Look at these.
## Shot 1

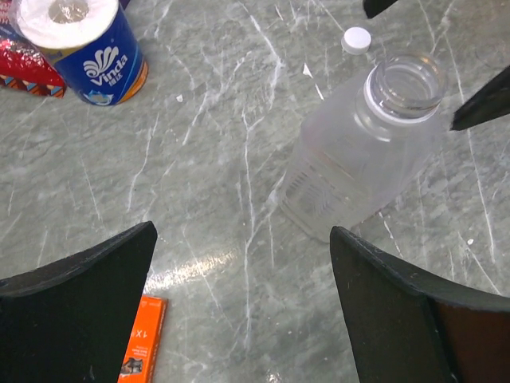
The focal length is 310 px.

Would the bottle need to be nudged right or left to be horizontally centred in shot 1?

Left

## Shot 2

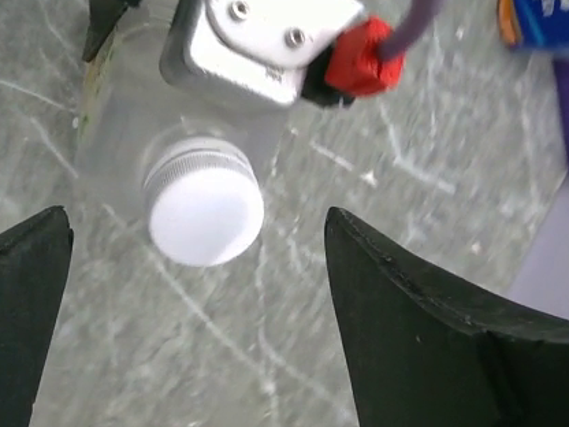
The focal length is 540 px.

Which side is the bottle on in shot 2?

Left

